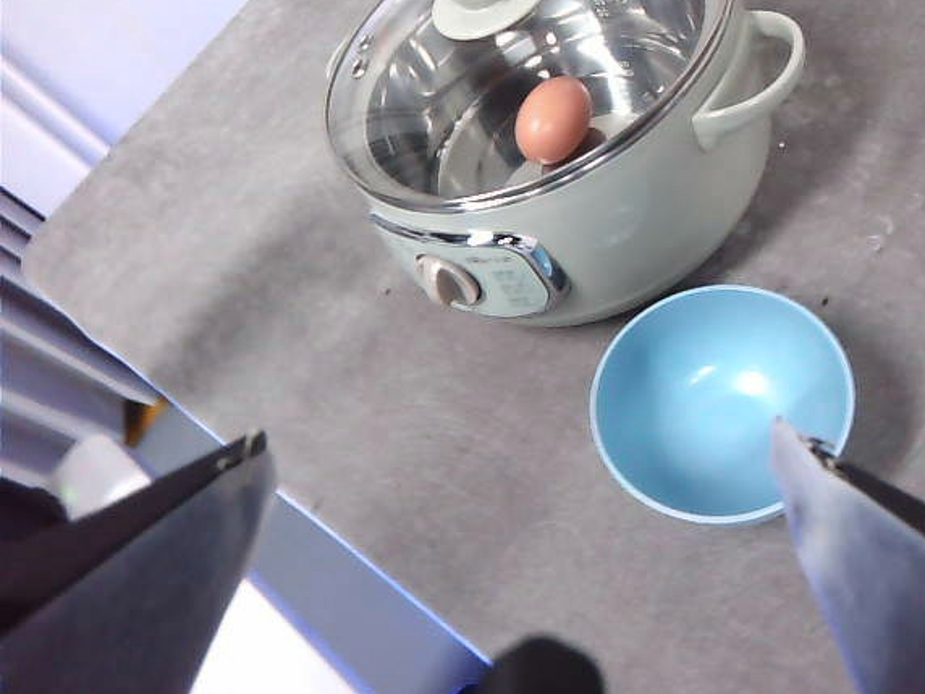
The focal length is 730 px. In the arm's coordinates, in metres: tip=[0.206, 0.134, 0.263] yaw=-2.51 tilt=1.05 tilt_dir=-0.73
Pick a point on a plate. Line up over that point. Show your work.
Plate: pixel (722, 402)
Going straight down, the gripper lands at: (716, 690)
Error right in the image ≈ 0.025 m
Error up in the image ≈ 0.131 m
Image right, in the arm's axes = (cos(yaw), sin(yaw)) = (cos(-2.51), sin(-2.51)) = (-0.807, -0.590)
Image up, in the arm's axes = (-sin(yaw), cos(yaw)) = (0.590, -0.807)
Move = error right * image right + error up * image up = 0.025 * (-0.807, -0.590) + 0.131 * (0.590, -0.807) = (0.057, -0.120) m
New position = tip + move = (0.206, 0.134) + (0.057, -0.120) = (0.263, 0.014) m
Distance to move = sqrt(0.057^2 + (-0.120)^2) = 0.133 m
Lined up to begin with (within 0.02 m)? 0.133 >= 0.02, so no
